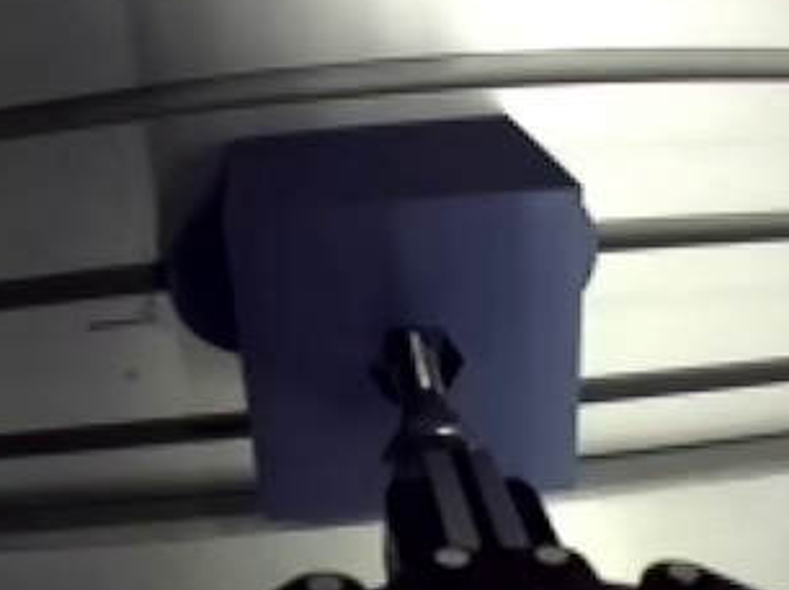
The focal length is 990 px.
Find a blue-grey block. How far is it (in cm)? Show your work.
Position in the image: (403, 222)
Endpoints: (238, 338), (580, 291)
Apparent size = sqrt((580 - 238)**2 + (338 - 291)**2) = 345 px
True size ~ 7.4 cm
Depth = focal length * true size / apparent size = 990 * 7.4 / 345 = 21.2 cm
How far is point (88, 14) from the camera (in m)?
0.241
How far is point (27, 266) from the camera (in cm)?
27.4
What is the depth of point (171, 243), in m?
0.270
